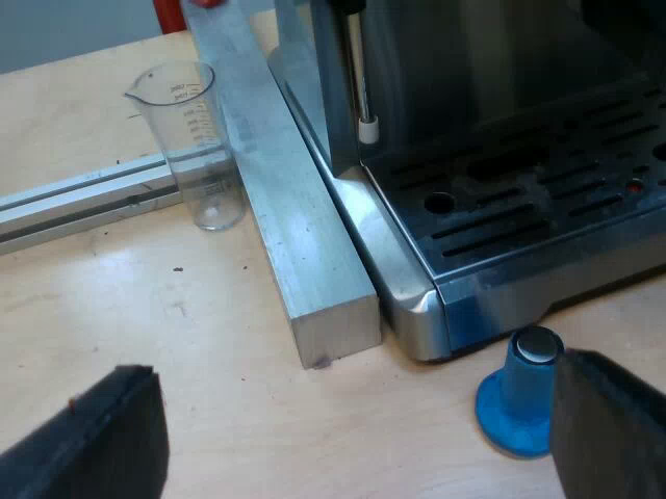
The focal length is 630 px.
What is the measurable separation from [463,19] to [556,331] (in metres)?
0.19

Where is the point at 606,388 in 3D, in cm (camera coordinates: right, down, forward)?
(4.1, 1.9, 9.9)

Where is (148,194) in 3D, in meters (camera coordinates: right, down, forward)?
(-0.146, -0.053, 0.480)

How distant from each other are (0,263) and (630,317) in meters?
0.44

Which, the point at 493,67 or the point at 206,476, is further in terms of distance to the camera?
the point at 493,67

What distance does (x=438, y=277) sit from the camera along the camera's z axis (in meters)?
0.35

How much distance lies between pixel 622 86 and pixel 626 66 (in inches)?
0.54

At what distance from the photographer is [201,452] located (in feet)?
1.16

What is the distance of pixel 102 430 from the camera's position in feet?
0.31

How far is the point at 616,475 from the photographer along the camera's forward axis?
0.312 ft

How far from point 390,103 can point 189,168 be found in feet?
0.46

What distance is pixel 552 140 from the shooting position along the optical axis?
412 millimetres

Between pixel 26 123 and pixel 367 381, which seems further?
pixel 26 123

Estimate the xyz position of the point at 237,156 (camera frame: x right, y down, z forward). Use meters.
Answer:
(-0.073, -0.076, 0.444)

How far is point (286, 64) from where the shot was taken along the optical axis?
47.5 cm

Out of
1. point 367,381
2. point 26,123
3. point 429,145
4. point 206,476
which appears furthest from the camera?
point 26,123

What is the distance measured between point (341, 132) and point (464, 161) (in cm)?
8.1

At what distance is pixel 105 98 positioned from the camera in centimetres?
60.1

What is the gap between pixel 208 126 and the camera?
404 millimetres

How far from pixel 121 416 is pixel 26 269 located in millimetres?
415

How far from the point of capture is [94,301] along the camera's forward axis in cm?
43.7

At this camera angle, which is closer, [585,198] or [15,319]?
[585,198]

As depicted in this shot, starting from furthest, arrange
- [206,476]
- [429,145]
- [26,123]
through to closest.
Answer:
1. [26,123]
2. [429,145]
3. [206,476]
